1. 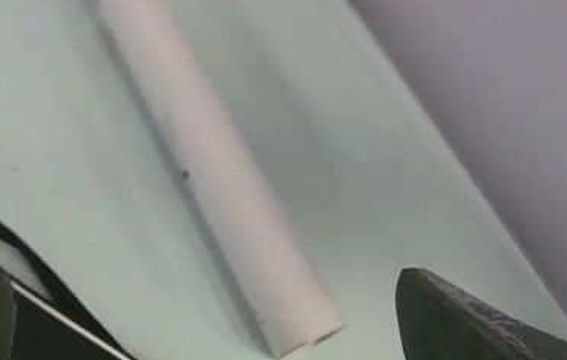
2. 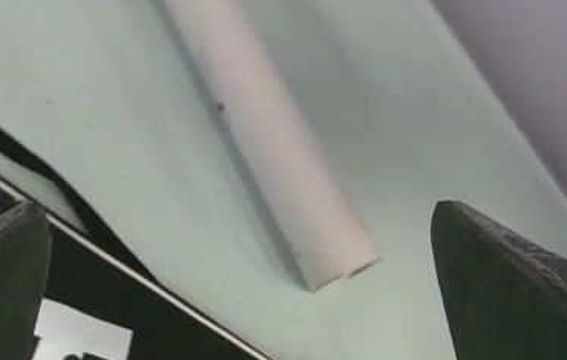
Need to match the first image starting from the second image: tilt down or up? up
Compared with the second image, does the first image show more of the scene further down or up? up
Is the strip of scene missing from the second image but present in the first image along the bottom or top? top
